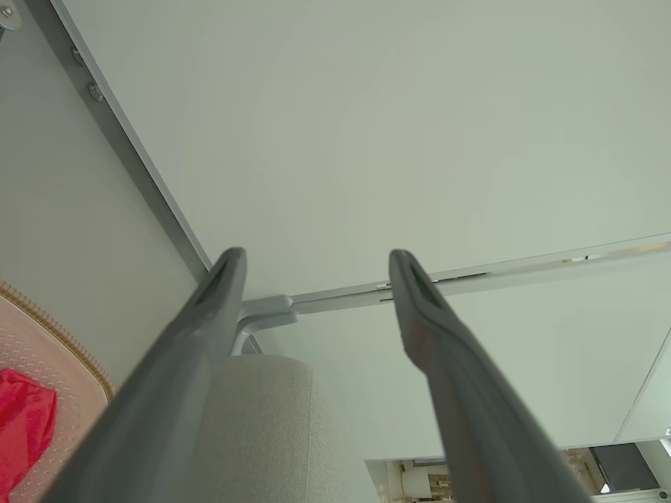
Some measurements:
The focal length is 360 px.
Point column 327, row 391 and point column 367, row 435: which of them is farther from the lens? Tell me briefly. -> point column 367, row 435
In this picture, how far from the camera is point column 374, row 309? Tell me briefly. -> Around 97.2 centimeters.
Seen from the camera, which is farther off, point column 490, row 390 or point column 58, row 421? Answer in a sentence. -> Point column 58, row 421 is further away.
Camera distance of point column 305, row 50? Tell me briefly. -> 57.4 centimeters.
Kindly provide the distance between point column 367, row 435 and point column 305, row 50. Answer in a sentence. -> I get 135.2 centimeters.
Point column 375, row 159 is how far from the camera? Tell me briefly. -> 69.9 centimeters or so.
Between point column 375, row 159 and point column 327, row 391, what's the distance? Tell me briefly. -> Approximately 47.9 centimeters.
